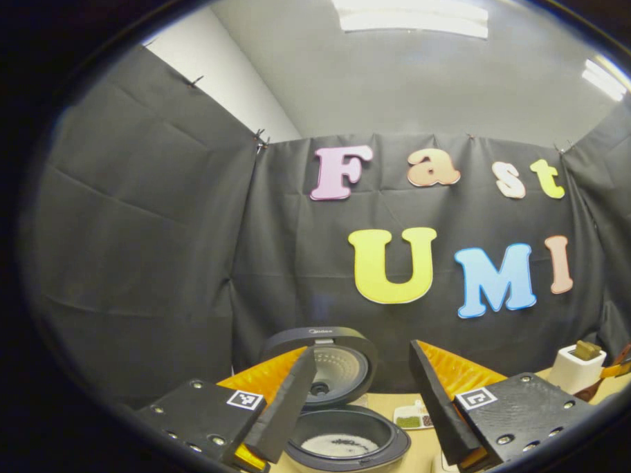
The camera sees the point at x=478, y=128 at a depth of 189.6 cm.
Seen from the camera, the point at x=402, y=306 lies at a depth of 75.2 cm.
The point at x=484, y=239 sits 72.2 cm from the camera.
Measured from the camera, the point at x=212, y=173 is 97.7 cm away.
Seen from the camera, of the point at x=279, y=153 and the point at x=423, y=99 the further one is the point at x=423, y=99.
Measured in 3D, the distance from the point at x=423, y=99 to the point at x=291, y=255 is 243.1 cm.
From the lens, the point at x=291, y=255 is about 98.3 cm away.
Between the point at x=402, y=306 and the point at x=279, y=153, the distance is 116.1 cm.
